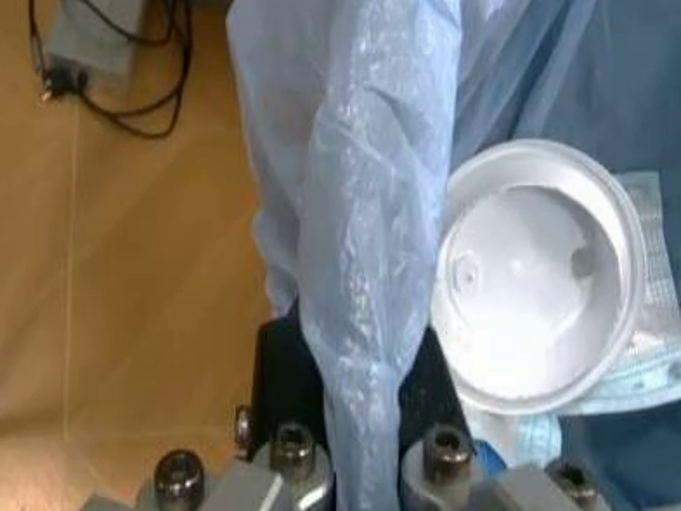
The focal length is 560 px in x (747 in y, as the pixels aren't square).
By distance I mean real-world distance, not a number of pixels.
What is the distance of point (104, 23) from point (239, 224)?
34.5 centimetres

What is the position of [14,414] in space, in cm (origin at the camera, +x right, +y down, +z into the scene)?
(-45.8, 16.7, 75.1)

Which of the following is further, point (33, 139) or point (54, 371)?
point (33, 139)

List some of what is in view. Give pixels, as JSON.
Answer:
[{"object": "white round lid", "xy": [543, 278]}]

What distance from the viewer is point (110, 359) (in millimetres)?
818

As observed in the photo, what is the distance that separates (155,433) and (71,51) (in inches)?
19.47

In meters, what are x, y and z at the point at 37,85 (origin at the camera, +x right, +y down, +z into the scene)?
(-0.510, -0.215, 0.927)

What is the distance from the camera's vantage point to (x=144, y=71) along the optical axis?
39.36 inches

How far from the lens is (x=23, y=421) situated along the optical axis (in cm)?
75.2

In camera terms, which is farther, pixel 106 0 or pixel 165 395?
pixel 106 0

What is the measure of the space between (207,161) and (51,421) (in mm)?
410

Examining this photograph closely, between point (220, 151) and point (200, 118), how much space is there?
0.06 m

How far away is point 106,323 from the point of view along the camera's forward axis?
0.83 meters

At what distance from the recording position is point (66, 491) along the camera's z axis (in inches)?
29.18

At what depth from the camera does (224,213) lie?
95.7cm

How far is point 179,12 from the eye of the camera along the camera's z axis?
1.06 meters

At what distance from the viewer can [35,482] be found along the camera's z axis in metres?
0.73
